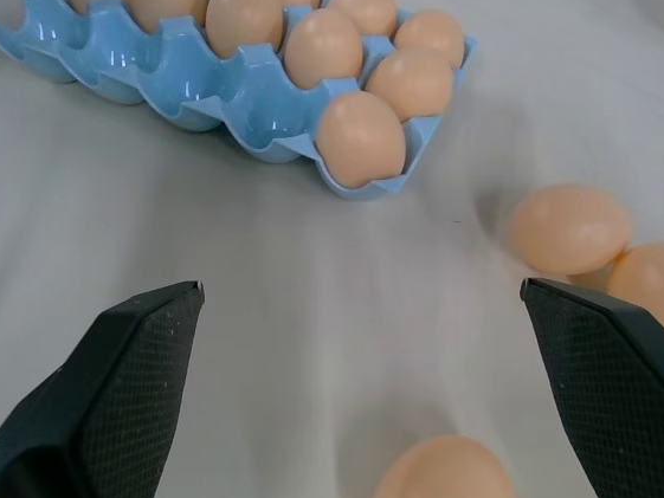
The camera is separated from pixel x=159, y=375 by 3 in.
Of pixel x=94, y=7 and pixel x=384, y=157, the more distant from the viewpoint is pixel x=94, y=7.
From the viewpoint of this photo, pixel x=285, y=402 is 6 in away.
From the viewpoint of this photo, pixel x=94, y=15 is 8 in away.
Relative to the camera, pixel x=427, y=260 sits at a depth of 7 in.
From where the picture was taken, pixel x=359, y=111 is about 7 in away.
